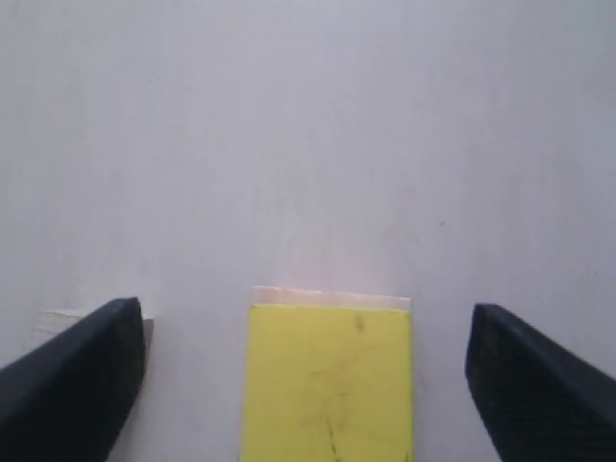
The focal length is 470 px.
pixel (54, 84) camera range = 34.9 centimetres
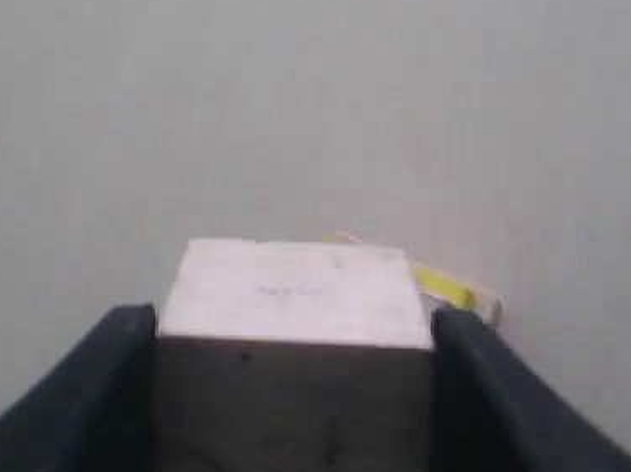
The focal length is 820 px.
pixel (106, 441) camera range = 9.3 centimetres
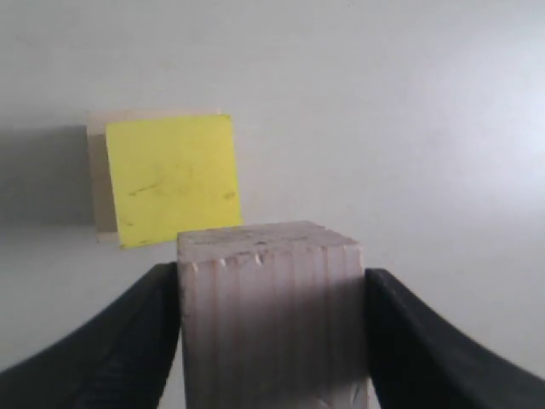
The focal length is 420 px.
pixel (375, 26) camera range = 38.9 centimetres
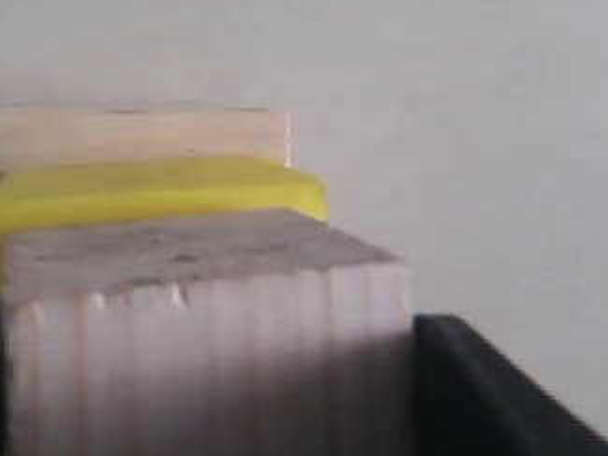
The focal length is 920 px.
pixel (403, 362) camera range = 11.7 centimetres
